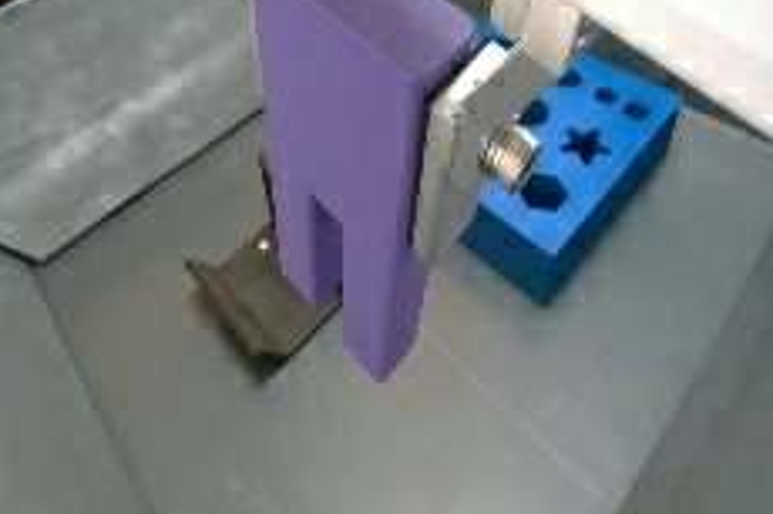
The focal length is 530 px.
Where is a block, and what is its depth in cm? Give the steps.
Location: (603, 129)
Opposite edges: (493, 263), (638, 78)
Size in the image = √((638 - 493)² + (263 - 78)²) = 235 px
Real size ≈ 23.3 cm
Distance from the camera = focal length × real size / size in the image = 530 × 23.3 / 235 = 52.5 cm
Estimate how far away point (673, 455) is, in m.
0.36
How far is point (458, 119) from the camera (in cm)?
10.2
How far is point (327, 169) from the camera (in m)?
0.14
